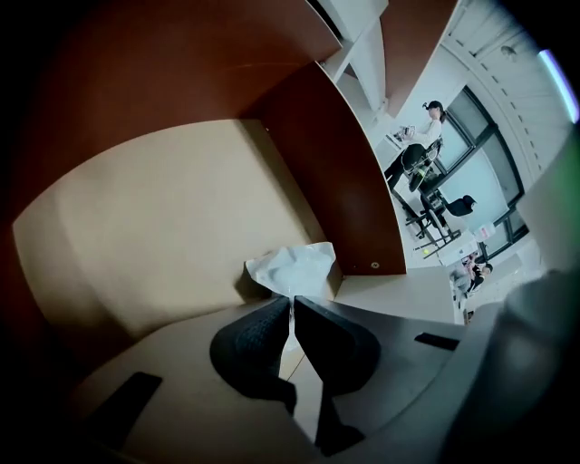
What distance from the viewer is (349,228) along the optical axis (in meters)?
0.18

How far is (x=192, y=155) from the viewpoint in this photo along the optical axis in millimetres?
104

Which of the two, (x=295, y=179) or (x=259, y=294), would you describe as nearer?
(x=259, y=294)

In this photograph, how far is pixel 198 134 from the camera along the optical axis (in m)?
0.11

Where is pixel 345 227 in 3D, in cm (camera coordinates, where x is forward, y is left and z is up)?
(18.5, -7.7, 0.3)

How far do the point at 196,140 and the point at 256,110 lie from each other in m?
0.09

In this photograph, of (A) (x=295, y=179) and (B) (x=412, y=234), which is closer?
(A) (x=295, y=179)

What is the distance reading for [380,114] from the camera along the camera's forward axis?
1.518 feet

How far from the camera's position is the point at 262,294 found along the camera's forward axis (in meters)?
0.14

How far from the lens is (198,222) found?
4.13 inches

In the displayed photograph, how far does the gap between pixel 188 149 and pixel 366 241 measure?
23.7 cm

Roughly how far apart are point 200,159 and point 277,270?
0.13 meters

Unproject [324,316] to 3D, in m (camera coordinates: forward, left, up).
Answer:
(0.069, -0.019, -0.049)

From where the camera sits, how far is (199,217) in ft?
0.35

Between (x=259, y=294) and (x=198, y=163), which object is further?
(x=259, y=294)

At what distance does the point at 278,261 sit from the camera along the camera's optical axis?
0.12m

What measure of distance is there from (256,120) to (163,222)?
0.552ft
